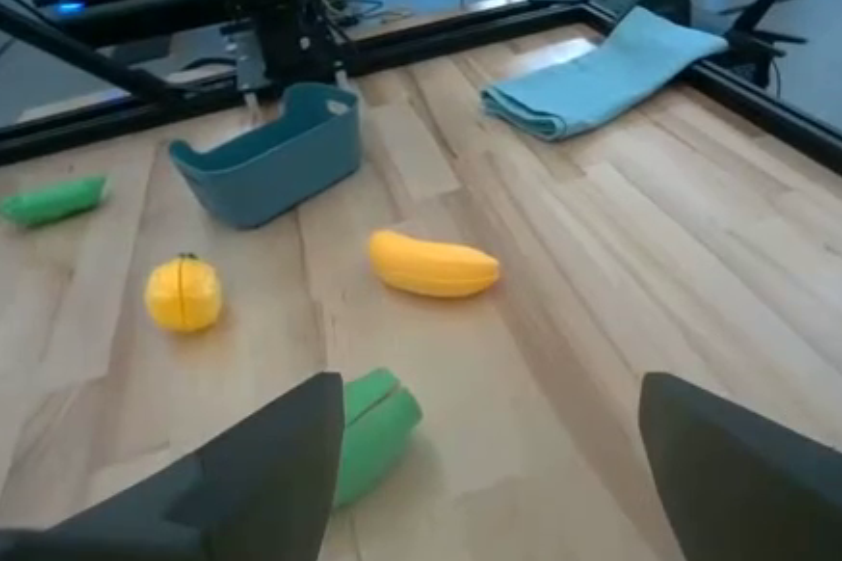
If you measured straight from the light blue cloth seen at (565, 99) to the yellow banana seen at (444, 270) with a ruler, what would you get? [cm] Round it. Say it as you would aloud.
twenty-seven centimetres

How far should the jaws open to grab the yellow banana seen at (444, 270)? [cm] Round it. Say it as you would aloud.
three centimetres

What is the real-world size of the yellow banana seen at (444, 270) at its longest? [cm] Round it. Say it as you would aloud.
nine centimetres

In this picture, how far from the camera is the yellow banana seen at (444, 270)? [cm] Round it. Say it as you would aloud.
thirty-nine centimetres

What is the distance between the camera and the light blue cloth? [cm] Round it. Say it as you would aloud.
fifty-eight centimetres

